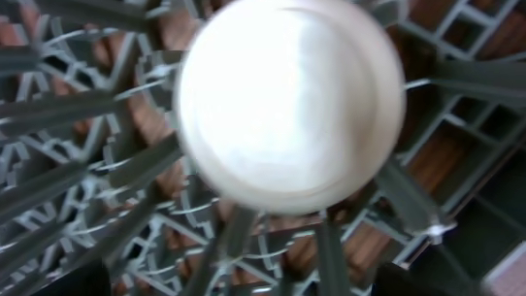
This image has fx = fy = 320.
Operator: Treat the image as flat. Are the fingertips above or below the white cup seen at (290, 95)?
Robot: Below
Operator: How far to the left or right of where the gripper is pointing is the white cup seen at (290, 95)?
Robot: Right by 1.2 centimeters
